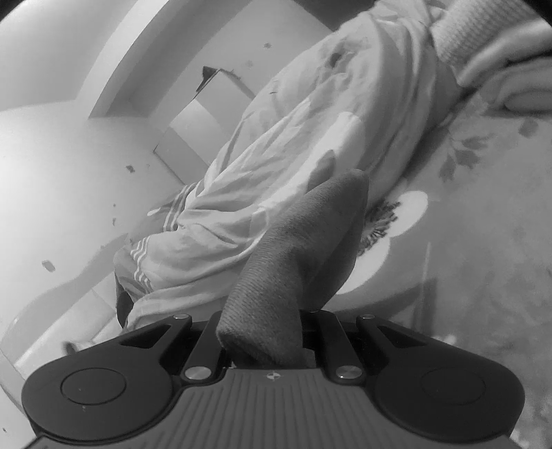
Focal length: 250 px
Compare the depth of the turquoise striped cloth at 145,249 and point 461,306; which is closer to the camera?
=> point 461,306
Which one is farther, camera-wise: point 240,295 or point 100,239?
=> Point 100,239 is the farther one.
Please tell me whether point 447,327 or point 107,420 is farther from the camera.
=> That's point 447,327.
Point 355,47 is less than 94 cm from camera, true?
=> yes
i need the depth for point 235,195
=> The depth is 51.2 cm.
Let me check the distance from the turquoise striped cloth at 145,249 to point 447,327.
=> They're about 66.7 cm apart.
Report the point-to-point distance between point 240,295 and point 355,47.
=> About 62.3 cm, straight-line.
